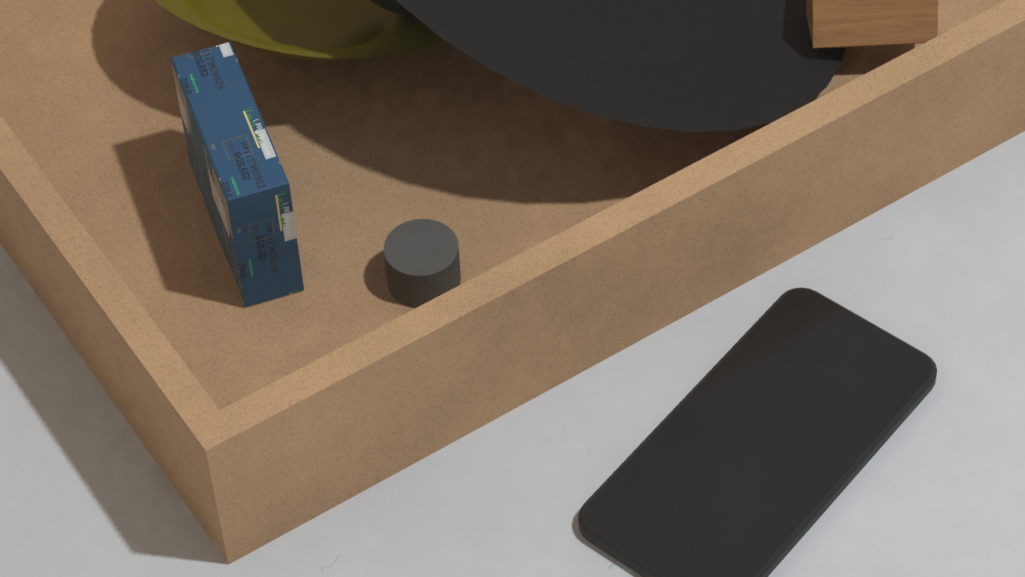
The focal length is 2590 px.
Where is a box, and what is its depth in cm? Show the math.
Pixel: (238, 174)
Opposite edges: (192, 52), (286, 294)
Size in pixels = √((286 - 192)² + (294 - 52)²) = 260 px
Physical size ≈ 10.9 cm
Distance from the camera = focal length · physical size / size in pixels = 2590 · 10.9 / 260 = 108.6 cm
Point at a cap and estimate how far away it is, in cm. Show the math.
Pixel: (421, 261)
Opposite edges: (385, 266), (459, 259)
Size in pixels = √((459 - 385)² + (266 - 259)²) = 74 px
Physical size ≈ 3.1 cm
Distance from the camera = focal length · physical size / size in pixels = 2590 · 3.1 / 74 = 108.5 cm
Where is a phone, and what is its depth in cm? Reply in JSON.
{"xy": [759, 444], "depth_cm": 102.7}
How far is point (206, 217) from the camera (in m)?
1.119
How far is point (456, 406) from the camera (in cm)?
102.7
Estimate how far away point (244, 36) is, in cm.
111.6
